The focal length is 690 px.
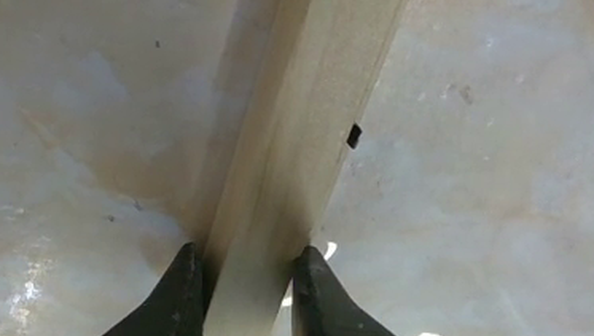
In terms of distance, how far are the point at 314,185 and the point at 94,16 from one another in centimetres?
5.3

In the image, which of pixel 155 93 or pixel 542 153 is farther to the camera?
pixel 542 153

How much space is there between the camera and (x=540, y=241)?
0.546ft

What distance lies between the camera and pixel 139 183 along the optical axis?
0.14 metres

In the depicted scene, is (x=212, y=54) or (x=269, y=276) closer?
(x=212, y=54)

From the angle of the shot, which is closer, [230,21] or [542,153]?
[230,21]

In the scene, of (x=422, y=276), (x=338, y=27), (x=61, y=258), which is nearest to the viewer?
(x=338, y=27)

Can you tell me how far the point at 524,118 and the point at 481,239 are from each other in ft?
0.11

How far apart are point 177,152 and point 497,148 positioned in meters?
0.07

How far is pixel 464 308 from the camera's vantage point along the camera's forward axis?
0.574 feet

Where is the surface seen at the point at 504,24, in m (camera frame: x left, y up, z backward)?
(-0.039, 0.027, -0.132)

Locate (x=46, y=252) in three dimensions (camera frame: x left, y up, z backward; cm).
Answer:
(5.3, -1.8, -14.2)

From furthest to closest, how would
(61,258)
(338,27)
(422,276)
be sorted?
(422,276)
(61,258)
(338,27)

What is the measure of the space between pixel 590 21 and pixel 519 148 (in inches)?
1.15

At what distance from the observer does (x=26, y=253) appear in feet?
0.46

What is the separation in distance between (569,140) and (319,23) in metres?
0.07

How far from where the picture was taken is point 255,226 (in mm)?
137

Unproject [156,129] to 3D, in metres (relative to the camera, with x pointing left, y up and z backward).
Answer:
(0.027, 0.007, -0.130)

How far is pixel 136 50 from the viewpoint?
12.1 centimetres

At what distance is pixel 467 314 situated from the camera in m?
0.18

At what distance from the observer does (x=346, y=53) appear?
124 mm

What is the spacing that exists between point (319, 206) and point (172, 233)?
3.2cm

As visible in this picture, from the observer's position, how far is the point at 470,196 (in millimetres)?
155
